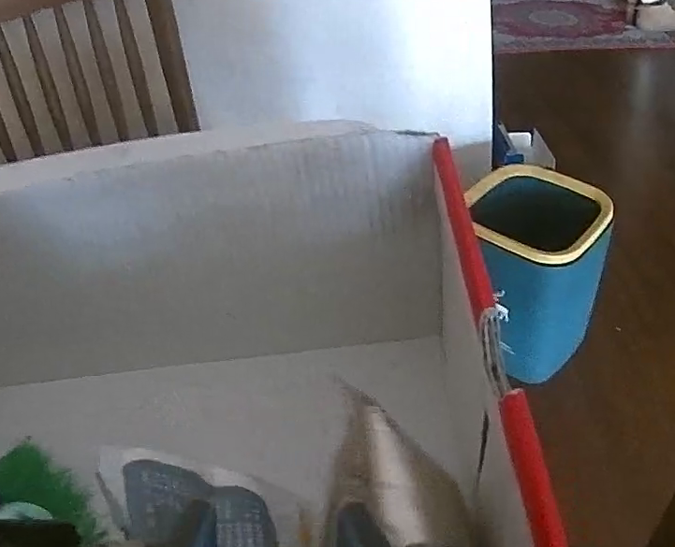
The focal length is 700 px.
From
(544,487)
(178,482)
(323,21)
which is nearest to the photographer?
(544,487)

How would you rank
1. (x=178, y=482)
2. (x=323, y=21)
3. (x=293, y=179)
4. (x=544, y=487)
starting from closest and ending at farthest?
1. (x=544, y=487)
2. (x=178, y=482)
3. (x=293, y=179)
4. (x=323, y=21)

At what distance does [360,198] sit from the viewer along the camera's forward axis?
27.0 centimetres

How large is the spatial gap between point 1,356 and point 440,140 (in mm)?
229

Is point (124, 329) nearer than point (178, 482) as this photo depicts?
No

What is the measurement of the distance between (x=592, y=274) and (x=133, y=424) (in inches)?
38.02

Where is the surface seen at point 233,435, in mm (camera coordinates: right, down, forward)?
(-45, 70, 293)

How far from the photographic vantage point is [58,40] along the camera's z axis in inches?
41.07

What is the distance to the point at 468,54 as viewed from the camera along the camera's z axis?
120.8 centimetres

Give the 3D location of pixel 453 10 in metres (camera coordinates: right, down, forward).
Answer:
(0.207, -0.462, 1.151)

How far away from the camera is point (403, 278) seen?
0.30 m

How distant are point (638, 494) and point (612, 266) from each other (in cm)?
56.1

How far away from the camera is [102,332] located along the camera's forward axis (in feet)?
1.01

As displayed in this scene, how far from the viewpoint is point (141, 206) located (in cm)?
26.9

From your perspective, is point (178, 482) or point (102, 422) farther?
point (102, 422)

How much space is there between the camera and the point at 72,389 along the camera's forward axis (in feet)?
1.05

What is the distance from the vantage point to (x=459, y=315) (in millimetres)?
234

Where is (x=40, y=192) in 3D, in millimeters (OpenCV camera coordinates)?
(-118, -35, 261)

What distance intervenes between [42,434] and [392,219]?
0.621 ft

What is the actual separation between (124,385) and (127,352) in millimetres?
17

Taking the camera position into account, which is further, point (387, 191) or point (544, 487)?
point (387, 191)

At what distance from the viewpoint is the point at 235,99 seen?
1221 millimetres

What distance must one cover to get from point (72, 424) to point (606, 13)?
2.65 meters
